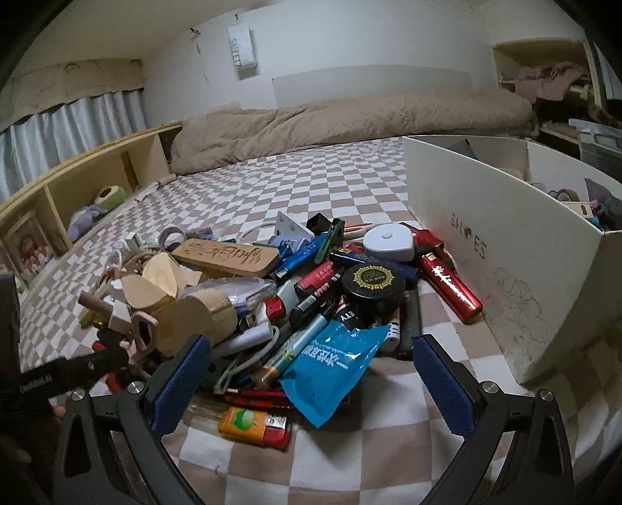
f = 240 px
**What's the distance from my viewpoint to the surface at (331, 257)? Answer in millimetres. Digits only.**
224

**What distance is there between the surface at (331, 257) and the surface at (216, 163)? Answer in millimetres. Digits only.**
983

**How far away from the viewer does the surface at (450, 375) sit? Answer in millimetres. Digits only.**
72

